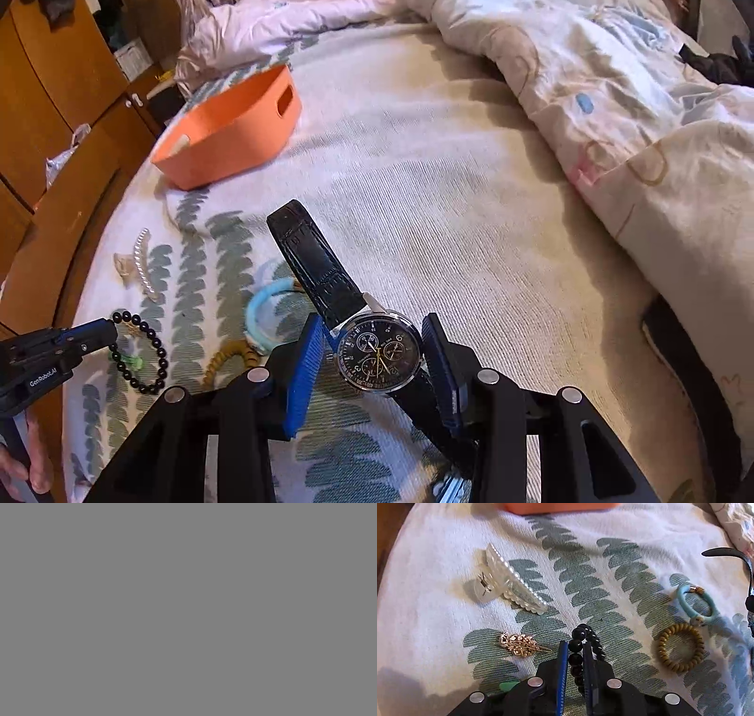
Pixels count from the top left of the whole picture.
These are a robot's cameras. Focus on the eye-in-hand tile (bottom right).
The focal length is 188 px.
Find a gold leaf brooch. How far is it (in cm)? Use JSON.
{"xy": [518, 643], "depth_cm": 17.3}
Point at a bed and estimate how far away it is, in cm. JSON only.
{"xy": [602, 529], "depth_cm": 25.0}
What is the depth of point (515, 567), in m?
0.217
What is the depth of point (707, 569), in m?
0.245
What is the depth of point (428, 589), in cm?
17.9
